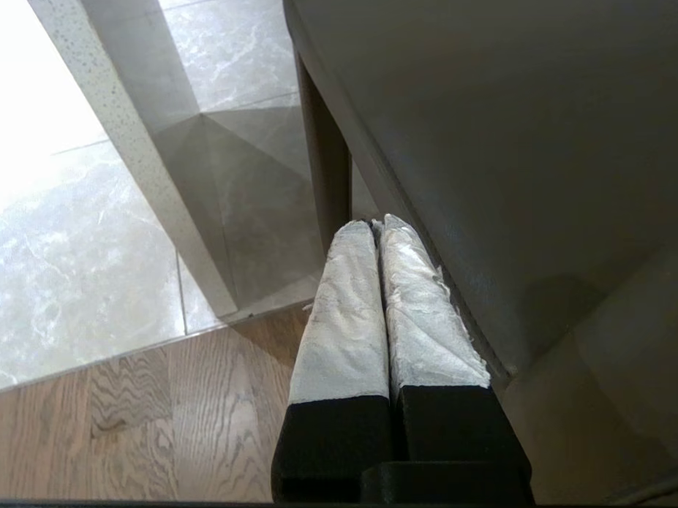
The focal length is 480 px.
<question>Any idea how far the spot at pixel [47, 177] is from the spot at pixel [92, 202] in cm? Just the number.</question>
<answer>15.9</answer>
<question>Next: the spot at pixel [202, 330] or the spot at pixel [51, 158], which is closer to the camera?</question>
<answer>spot at pixel [202, 330]</answer>
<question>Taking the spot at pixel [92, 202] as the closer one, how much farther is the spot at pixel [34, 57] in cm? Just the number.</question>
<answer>37.3</answer>
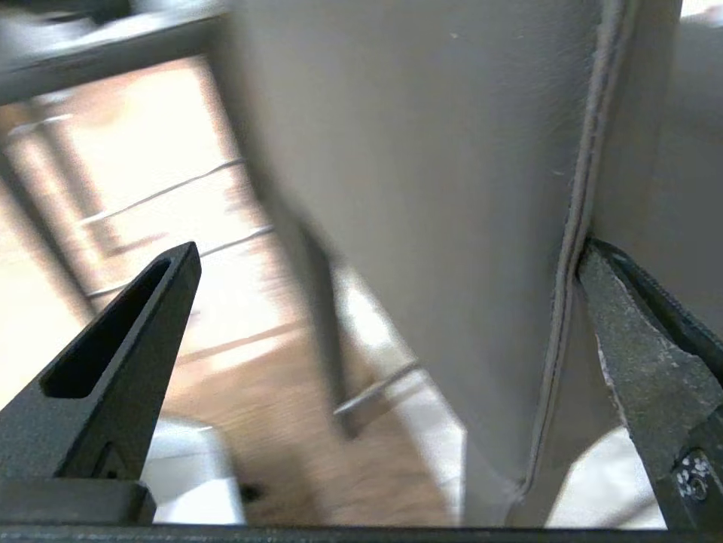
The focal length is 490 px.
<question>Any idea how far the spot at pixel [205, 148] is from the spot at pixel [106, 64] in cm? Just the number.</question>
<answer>89.9</answer>
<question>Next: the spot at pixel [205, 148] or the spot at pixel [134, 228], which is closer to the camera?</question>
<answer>spot at pixel [134, 228]</answer>
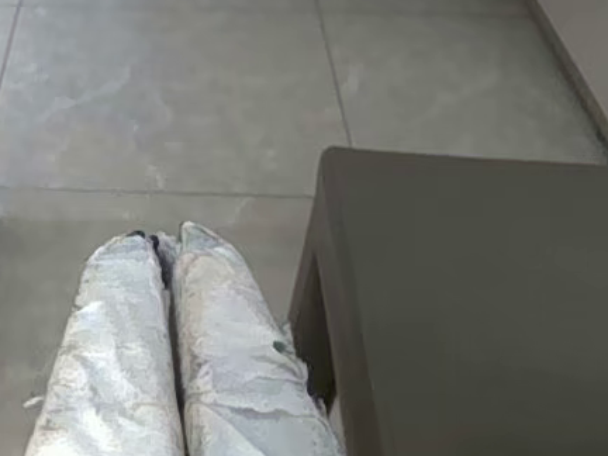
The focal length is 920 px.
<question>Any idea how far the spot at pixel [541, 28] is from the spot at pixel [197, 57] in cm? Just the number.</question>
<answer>63.5</answer>
